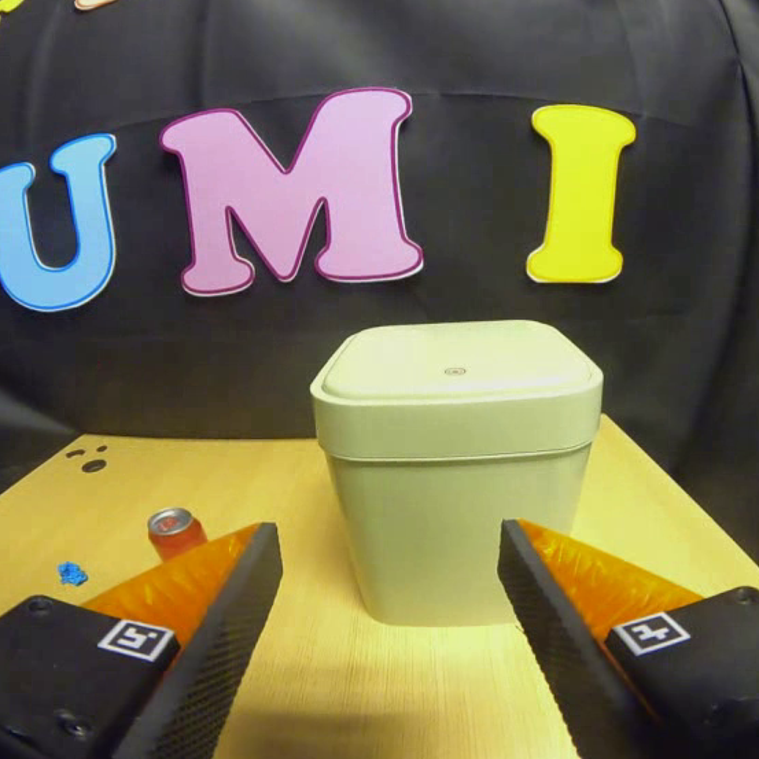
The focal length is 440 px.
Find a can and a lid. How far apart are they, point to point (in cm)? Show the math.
Can: at (172, 527), depth ~ 36.9 cm
Lid: at (428, 390), depth ~ 24.8 cm
Difference in the image plane ~ 29.6 cm
Depth difference = 36.9 - 24.8 = 12.1 cm
Distance = sqrt(difference in the image plane**2 + depth difference**2) = sqrt(29.6**2 + 12.1**2) = 32.0 cm
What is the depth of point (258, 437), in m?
0.77
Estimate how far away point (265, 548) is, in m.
0.12
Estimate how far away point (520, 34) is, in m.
0.44
